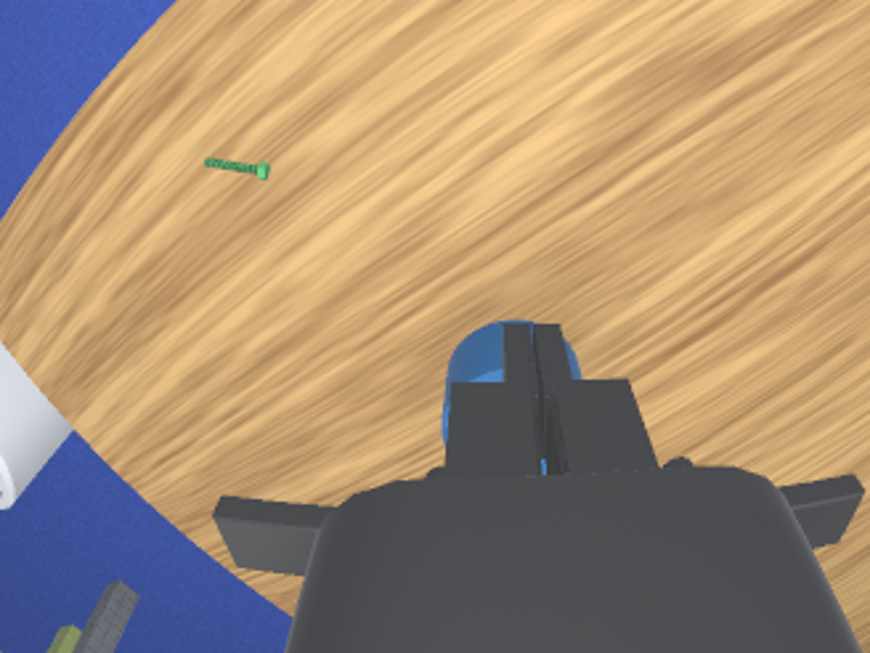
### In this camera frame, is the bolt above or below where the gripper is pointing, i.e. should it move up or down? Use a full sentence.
To point straight at the bolt, the robot's hand shifts in its camera picture up.

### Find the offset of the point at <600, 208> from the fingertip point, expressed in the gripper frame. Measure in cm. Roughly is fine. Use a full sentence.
Your fingertips get to the point at <600, 208> if you move the hand 2 cm to the right, 3 cm up and 4 cm forward.

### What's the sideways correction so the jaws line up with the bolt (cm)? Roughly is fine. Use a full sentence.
The horizontal offset in the image from the tool tip to the bolt is 8 cm to the left.

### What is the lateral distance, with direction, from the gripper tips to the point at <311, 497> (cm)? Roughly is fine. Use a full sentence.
The left/right gap between the gripper fingers and the point at <311, 497> measures 8 cm to the left.

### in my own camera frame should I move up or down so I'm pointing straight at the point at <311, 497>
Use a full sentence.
In the camera picture, the vertical way to aim at the point at <311, 497> is down.

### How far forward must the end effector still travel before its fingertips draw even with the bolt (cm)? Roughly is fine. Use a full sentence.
The along-axis distance from the fingertips to the bolt works out to 3 cm.

